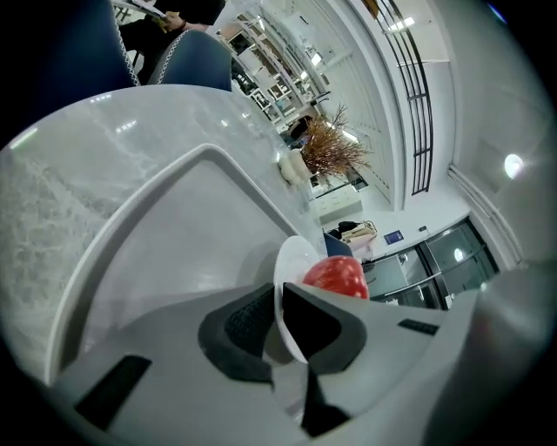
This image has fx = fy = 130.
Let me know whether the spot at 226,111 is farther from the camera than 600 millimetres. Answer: No
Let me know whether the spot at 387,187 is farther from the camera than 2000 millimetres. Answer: Yes
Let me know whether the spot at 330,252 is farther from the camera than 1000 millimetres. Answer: No
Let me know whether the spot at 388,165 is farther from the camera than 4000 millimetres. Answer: No
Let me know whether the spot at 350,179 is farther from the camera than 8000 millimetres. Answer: No
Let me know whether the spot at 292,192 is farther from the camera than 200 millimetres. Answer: Yes
